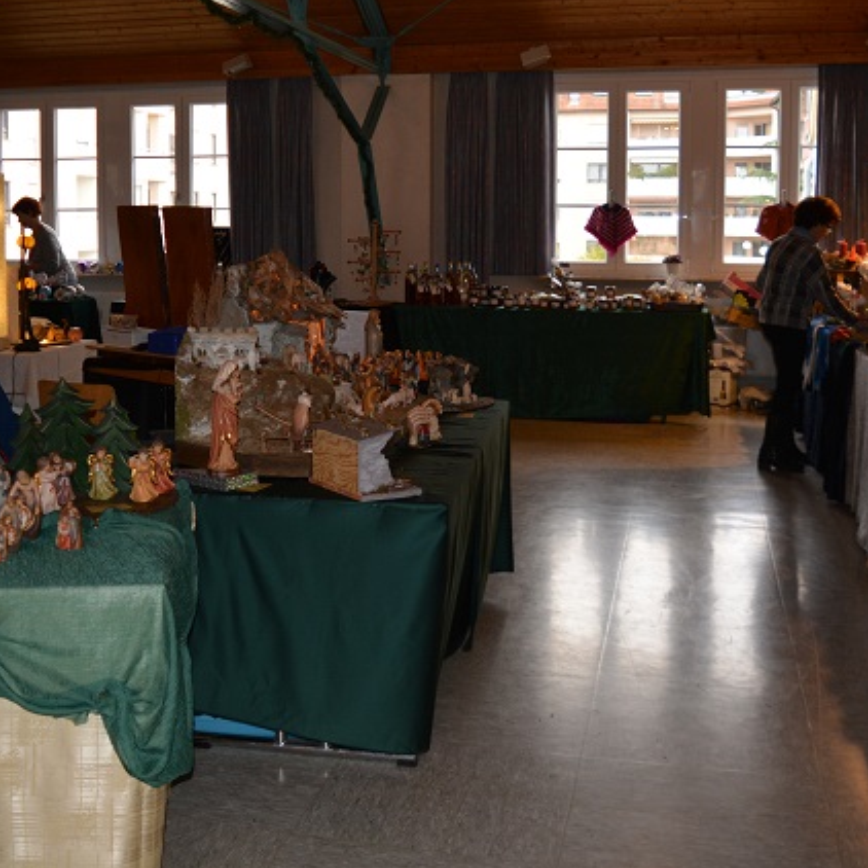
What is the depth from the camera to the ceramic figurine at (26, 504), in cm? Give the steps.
Edges: (19, 470), (31, 538)
Actual size across the line of sight ≈ 16.4 cm
Apparent size = sqrt((31 - 19)^2 + (538 - 470)^2) = 69 px
Focal length ≈ 1230 px
Depth = focal length * actual size / apparent size = 1230 * 16.4 / 69 = 292.3 cm
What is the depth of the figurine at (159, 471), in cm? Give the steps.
Edges: (157, 441), (167, 494)
Actual size across the line of sight ≈ 13.9 cm
Apparent size = sqrt((167 - 157)^2 + (494 - 441)^2) = 54 px
Depth = focal length * actual size / apparent size = 1230 * 13.9 / 54 = 316.6 cm
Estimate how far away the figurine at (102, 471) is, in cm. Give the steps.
Edges: (101, 447), (103, 502)
Actual size across the line of sight ≈ 14.4 cm
Apparent size = sqrt((103 - 101)^2 + (502 - 447)^2) = 55 px
Depth = focal length * actual size / apparent size = 1230 * 14.4 / 55 = 322.0 cm
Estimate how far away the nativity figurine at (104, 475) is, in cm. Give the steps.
Edges: (102, 447), (103, 502)
Actual size across the line of sight ≈ 14.5 cm
Apparent size = sqrt((103 - 102)^2 + (502 - 447)^2) = 55 px
Depth = focal length * actual size / apparent size = 1230 * 14.5 / 55 = 324.3 cm
